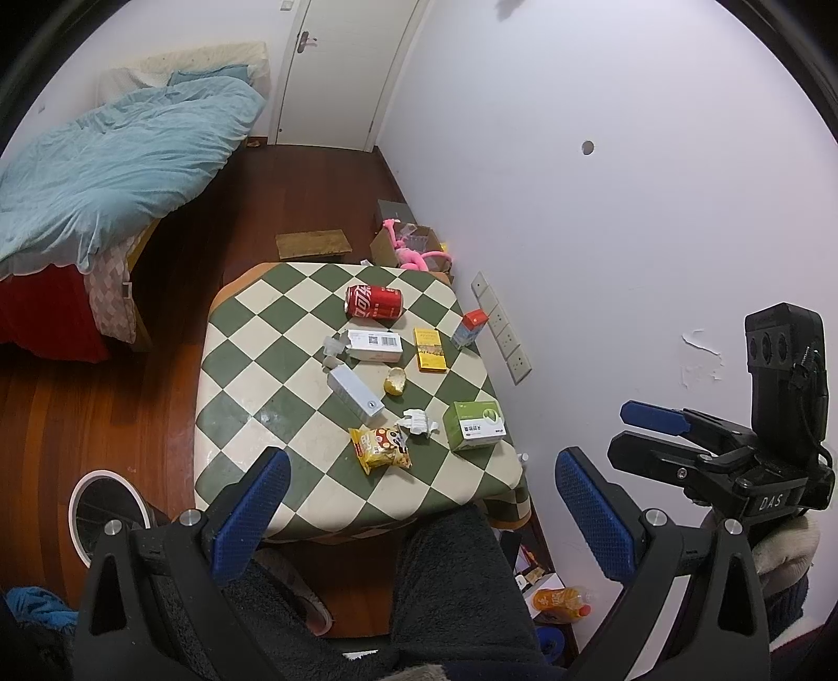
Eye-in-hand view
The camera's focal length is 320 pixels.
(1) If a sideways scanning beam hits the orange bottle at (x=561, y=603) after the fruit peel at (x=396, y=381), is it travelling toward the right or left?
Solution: right
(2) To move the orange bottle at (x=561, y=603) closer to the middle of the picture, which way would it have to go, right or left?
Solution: left
